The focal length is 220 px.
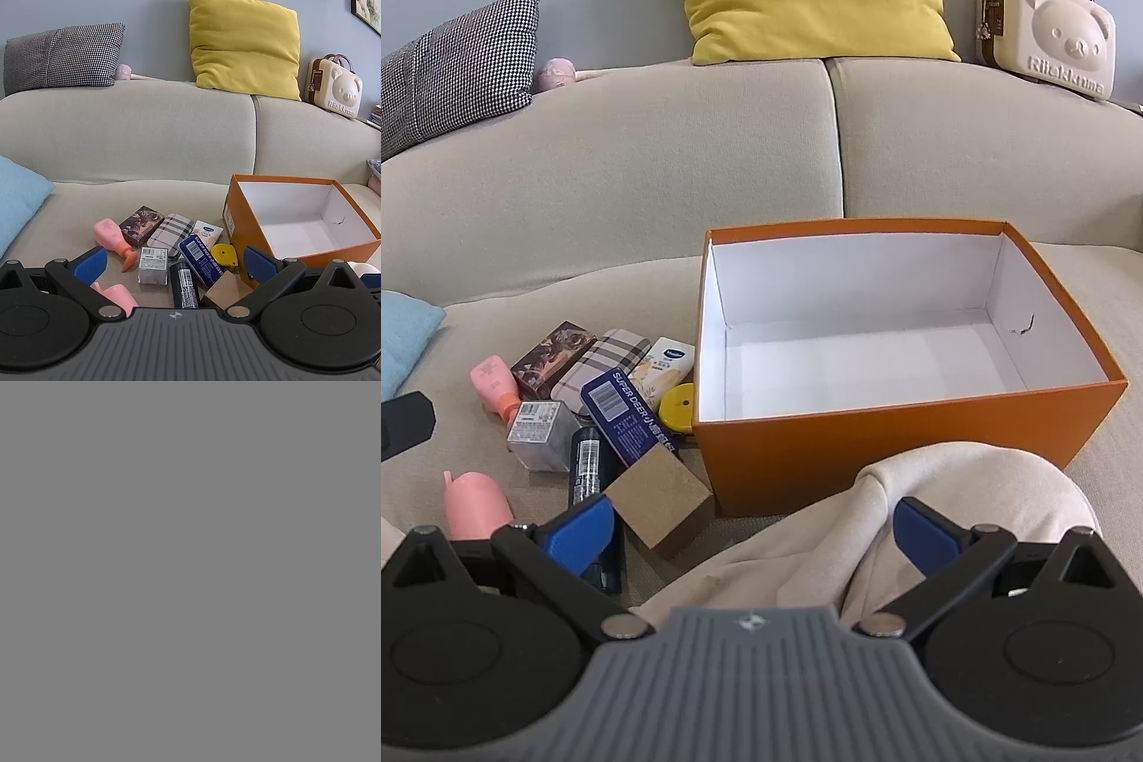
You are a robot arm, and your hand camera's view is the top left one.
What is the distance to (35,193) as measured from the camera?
426 millimetres

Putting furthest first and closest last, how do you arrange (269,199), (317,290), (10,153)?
(10,153) → (269,199) → (317,290)

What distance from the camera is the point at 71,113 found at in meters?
0.560

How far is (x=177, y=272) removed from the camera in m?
0.291

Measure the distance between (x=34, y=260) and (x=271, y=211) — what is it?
1.722ft

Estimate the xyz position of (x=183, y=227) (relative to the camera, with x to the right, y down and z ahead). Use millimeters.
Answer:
(-12, 70, 406)

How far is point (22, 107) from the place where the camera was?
1.743 ft

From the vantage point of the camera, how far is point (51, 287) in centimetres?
7.5

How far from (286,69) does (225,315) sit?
32.29 inches

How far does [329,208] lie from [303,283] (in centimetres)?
48.9

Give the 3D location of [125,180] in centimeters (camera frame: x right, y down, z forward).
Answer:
(-19.2, -3.0, 62.2)

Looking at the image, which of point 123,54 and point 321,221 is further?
point 123,54

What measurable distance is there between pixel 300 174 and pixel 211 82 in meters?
0.437

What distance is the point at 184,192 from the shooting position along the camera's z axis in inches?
22.21

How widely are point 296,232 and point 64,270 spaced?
0.499m

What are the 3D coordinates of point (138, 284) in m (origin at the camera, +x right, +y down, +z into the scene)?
(-0.084, 0.152, 0.320)

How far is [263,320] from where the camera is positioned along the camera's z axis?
0.177 ft

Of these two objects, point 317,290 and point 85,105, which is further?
point 85,105

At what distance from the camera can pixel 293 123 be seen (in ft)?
2.191

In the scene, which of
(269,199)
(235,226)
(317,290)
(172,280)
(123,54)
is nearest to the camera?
(317,290)

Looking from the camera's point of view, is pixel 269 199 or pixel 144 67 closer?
pixel 269 199

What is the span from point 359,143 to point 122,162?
953 millimetres

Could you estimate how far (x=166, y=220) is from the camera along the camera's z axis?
42.1 cm
